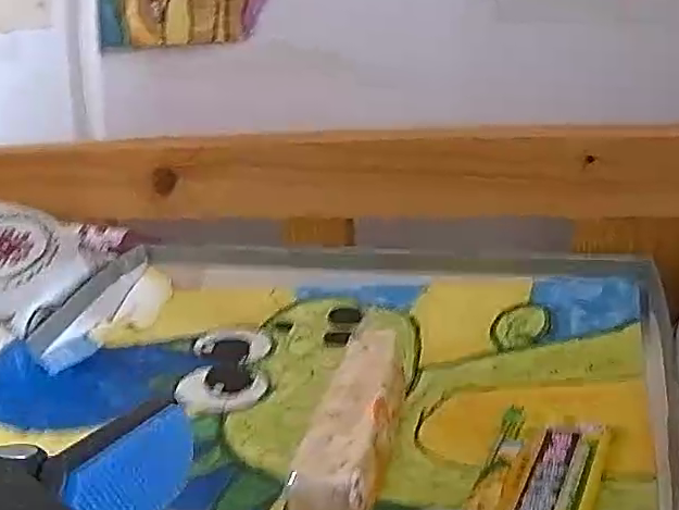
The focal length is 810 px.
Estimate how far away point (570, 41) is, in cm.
54.8
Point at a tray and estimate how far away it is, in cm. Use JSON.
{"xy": [667, 384], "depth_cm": 36.9}
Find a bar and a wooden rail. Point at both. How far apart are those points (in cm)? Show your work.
Bar: pixel (350, 420), depth: about 34.7 cm
Wooden rail: pixel (335, 172), depth: about 51.9 cm
Offset in the image plane: about 12.1 cm
Depth offset = 51.9 - 34.7 = 17.2 cm
Total distance = sqrt(offset in the image plane^2 + depth offset^2) = sqrt(12.1^2 + 17.2^2) = 21.0 cm
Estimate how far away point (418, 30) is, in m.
0.561
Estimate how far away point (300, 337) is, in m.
0.488
